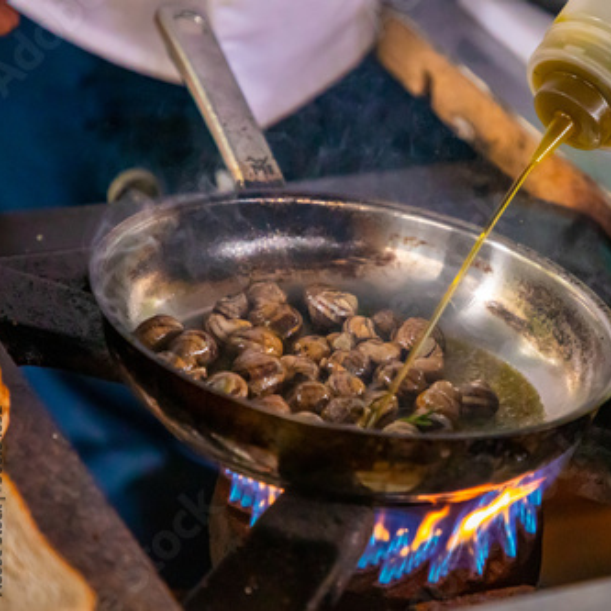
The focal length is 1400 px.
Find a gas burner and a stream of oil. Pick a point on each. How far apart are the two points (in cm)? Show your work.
Gas burner: pixel (441, 534), depth ≈ 59.9 cm
Stream of oil: pixel (538, 156), depth ≈ 65.1 cm
Offset across the image ≈ 17.4 cm
Depth offset = 65.1 − 59.9 = 5.2 cm
Distance = √(offset across the image² + depth offset²) = √(17.4² + 5.2²) = 18.2 cm
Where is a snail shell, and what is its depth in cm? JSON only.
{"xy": [255, 342], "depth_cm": 64.7}
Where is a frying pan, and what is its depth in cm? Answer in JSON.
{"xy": [358, 265], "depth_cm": 73.4}
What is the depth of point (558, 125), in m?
0.649
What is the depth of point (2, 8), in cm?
81.5
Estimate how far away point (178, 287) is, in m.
0.691
